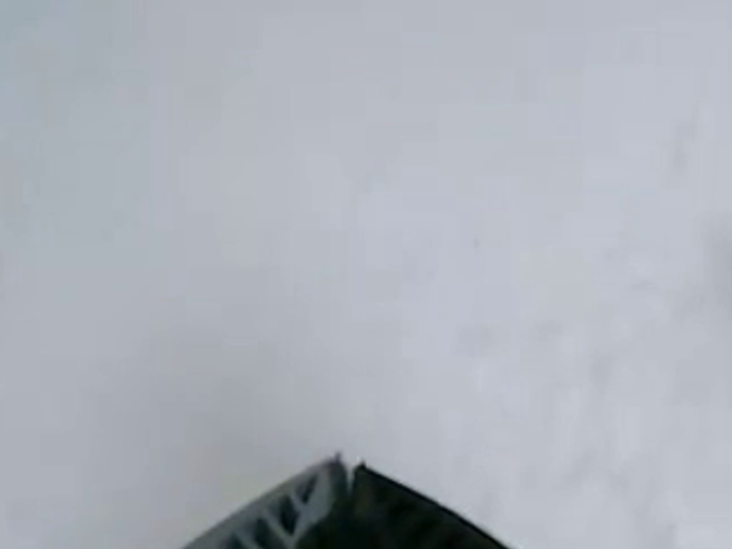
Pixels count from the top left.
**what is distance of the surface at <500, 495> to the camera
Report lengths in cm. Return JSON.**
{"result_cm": 18.7}

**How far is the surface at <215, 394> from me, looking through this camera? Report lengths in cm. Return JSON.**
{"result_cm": 21.4}

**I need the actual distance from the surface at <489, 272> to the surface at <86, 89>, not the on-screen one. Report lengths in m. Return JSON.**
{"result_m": 0.126}

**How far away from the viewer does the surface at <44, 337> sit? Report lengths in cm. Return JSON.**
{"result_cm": 23.3}

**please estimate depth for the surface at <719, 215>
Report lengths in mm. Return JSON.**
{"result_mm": 206}

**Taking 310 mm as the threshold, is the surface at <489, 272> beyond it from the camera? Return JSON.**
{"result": false}

